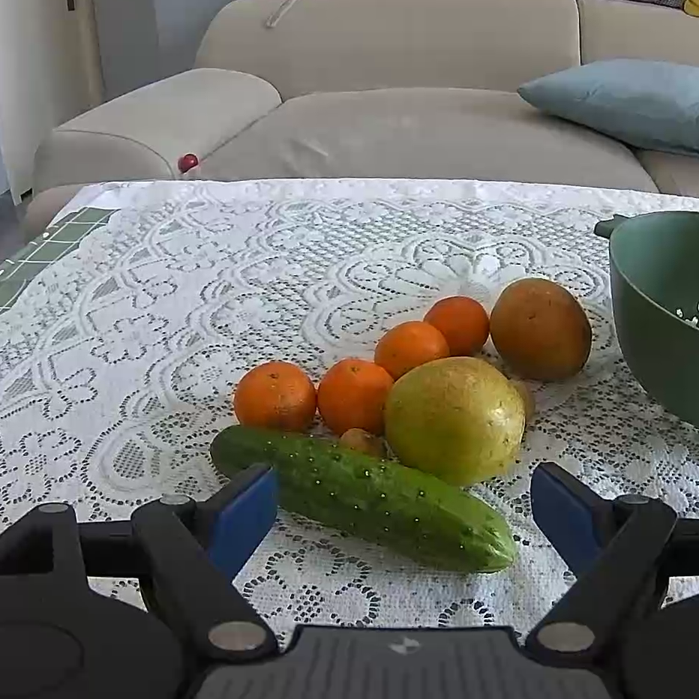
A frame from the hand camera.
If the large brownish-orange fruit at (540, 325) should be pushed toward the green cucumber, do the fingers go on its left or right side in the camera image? right
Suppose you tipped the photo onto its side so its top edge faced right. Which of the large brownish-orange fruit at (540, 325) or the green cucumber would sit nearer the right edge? the large brownish-orange fruit
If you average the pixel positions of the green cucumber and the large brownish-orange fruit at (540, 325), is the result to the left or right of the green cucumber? right
